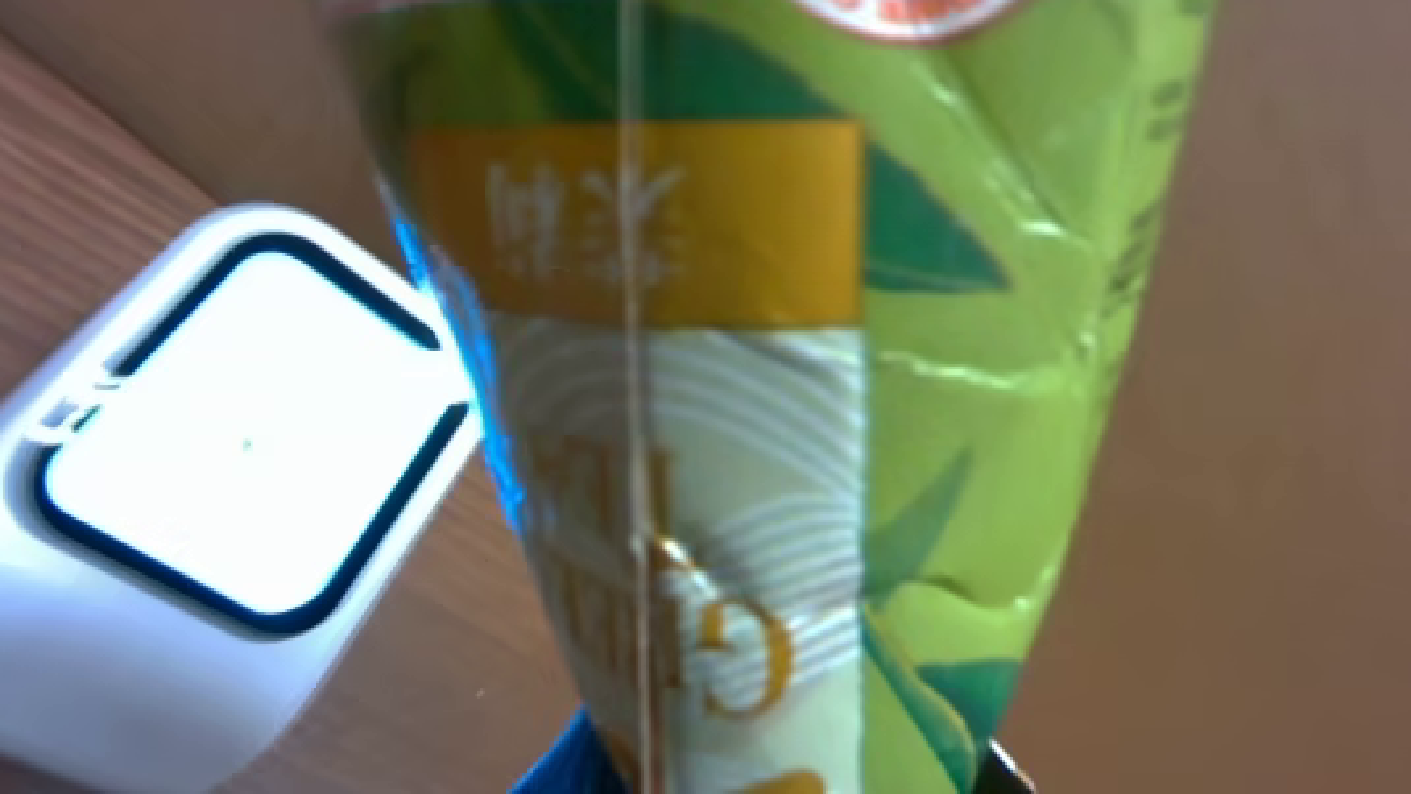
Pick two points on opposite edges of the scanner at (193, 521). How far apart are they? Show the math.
Actual span ~ 8.8 cm
Edge pixels: (22, 390), (348, 640)
Span in pixels = sqrt((348 - 22)**2 + (640 - 390)**2) = 411 px
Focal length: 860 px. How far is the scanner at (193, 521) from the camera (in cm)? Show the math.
Distance from the camera = focal length * actual span / span in pixels = 860 * 8.8 / 411 = 18.4 cm
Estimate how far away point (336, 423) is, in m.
0.214
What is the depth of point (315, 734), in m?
0.246
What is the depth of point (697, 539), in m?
0.062
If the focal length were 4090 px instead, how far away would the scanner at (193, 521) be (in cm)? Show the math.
Distance from the camera = focal length * actual span / span in pixels = 4090 * 8.8 / 411 = 87.6 cm
